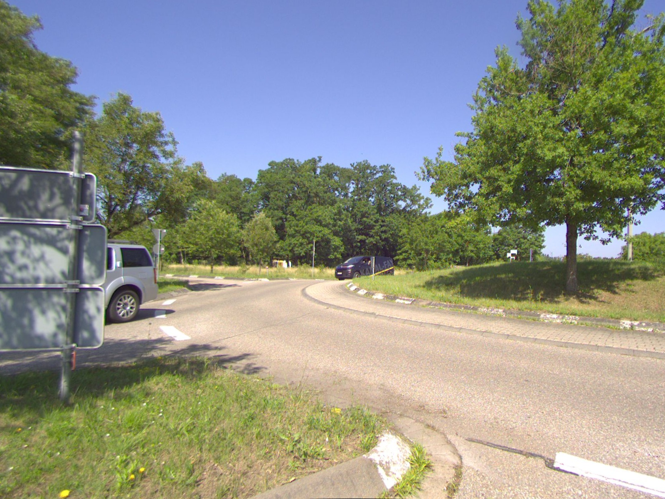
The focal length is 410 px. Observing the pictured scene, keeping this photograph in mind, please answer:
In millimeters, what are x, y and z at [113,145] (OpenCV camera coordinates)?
(-8230, -3764, 16100)

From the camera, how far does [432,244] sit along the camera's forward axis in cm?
4631

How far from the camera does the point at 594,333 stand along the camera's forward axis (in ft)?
23.4

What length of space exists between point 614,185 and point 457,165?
3901 mm

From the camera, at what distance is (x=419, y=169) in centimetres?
1318

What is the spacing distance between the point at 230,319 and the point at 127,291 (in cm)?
237

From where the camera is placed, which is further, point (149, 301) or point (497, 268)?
point (497, 268)

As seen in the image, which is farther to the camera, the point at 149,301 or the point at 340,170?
the point at 340,170

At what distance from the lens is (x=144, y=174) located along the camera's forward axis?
51.5 ft

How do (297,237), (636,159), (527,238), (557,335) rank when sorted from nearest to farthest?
1. (557,335)
2. (636,159)
3. (297,237)
4. (527,238)

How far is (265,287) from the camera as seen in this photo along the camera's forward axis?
59.0ft

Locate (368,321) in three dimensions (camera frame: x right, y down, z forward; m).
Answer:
(0.81, 1.56, 9.22)

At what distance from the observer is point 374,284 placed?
593 inches

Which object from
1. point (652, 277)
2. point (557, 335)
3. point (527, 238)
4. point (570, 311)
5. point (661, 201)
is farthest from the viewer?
point (527, 238)

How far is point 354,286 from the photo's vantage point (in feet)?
52.8

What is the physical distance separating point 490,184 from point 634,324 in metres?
4.47

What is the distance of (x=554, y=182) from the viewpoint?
9.68m

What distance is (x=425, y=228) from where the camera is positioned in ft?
151

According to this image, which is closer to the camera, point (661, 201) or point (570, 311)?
point (570, 311)

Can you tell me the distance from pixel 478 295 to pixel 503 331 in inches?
136

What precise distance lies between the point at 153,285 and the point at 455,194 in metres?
9.66

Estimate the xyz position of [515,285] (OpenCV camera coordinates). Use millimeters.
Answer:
(6004, 1130, 13007)

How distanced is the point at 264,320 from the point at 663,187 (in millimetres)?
11395
